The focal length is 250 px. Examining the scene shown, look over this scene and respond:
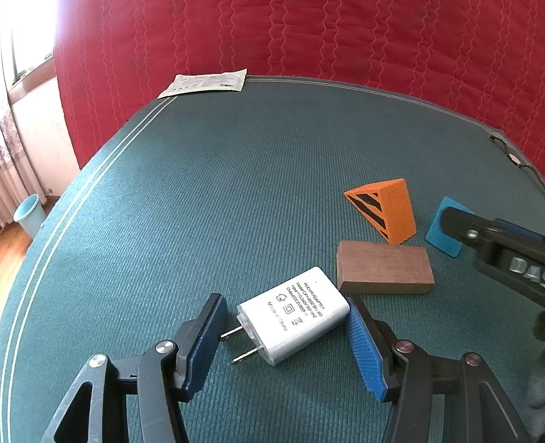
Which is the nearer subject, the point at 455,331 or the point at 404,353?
the point at 404,353

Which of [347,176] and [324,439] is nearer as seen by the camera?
[324,439]

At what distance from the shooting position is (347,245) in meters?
0.136

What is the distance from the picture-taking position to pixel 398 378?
58 millimetres

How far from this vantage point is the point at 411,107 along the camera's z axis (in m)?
0.354

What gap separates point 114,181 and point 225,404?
0.209 metres

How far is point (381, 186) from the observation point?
0.150 meters

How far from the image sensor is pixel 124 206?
6.97 inches

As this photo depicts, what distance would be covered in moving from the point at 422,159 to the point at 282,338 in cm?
24.8

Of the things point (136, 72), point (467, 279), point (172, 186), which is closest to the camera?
point (467, 279)

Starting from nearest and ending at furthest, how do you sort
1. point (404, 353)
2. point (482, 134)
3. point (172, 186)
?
1. point (404, 353)
2. point (172, 186)
3. point (482, 134)

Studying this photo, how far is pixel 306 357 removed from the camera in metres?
0.106

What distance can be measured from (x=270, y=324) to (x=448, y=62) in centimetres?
58.4

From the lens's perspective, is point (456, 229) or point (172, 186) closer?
point (456, 229)

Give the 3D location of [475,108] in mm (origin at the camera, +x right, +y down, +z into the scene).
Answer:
(467, -276, 386)

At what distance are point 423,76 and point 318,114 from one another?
0.316 metres

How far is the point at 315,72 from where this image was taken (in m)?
0.418

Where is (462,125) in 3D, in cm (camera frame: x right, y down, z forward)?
(36.0, -19.2, 34.4)

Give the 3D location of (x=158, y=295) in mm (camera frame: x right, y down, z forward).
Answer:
(-67, 41, 127)

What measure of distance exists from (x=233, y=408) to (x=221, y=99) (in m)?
0.357

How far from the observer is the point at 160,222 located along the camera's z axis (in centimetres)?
16.5

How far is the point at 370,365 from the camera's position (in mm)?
71

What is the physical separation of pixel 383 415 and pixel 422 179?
0.209 m
